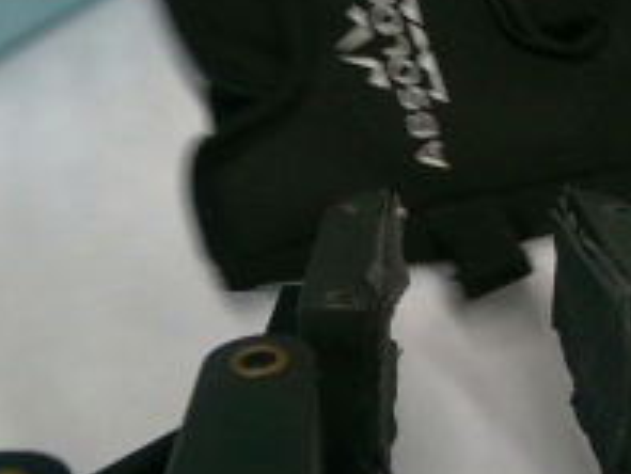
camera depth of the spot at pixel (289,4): 13.5 cm.
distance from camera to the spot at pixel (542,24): 12.4 cm.
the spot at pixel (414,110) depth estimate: 12.4 cm.
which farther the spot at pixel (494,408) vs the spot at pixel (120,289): The spot at pixel (120,289).
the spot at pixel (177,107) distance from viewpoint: 15.1 cm.
